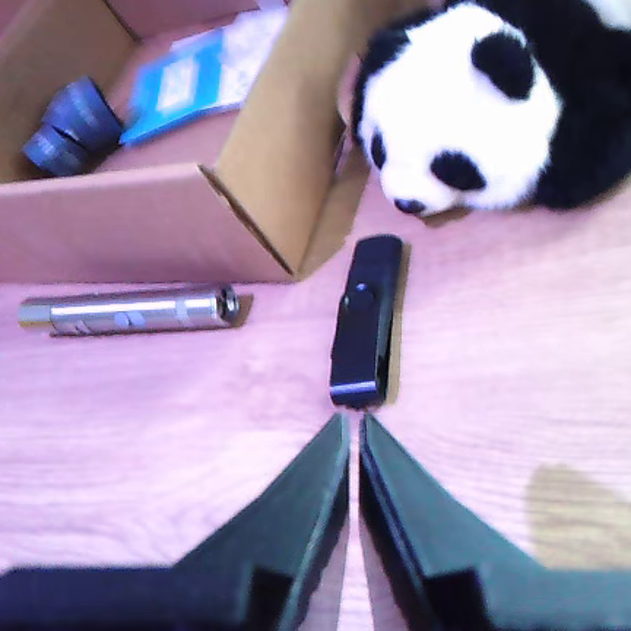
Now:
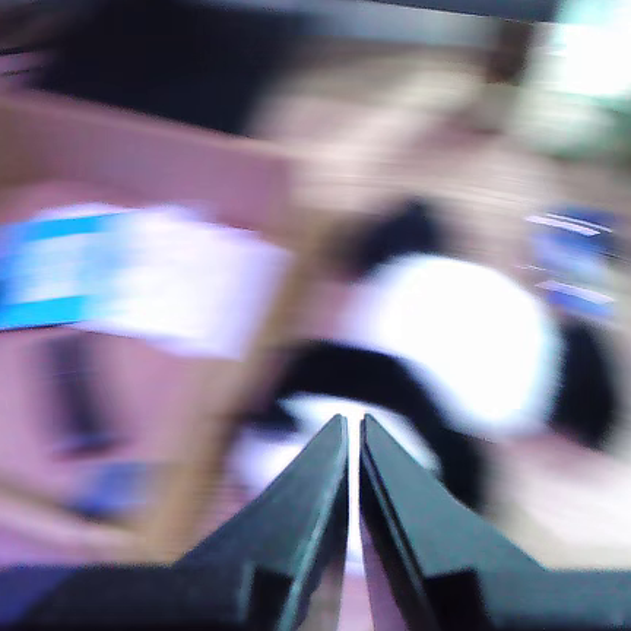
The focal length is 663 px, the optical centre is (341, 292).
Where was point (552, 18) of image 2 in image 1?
out of view
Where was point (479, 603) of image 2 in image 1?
on the gripper
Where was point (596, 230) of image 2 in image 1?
out of view
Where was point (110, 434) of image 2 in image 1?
hidden
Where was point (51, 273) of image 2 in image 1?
[178, 86]
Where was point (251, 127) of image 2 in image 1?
out of view
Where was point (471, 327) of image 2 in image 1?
out of view
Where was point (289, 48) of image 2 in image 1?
out of view
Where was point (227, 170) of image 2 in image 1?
out of view
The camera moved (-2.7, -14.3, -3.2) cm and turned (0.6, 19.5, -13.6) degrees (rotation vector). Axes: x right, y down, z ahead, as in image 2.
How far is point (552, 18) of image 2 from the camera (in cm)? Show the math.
Match in image 1: out of view, so can't triangulate
Depth by eye ≈ 36.1 cm
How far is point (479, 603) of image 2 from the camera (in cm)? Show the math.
Match in image 1: it moves with the camera, so can't triangulate
Depth by eye ≈ 5.4 cm
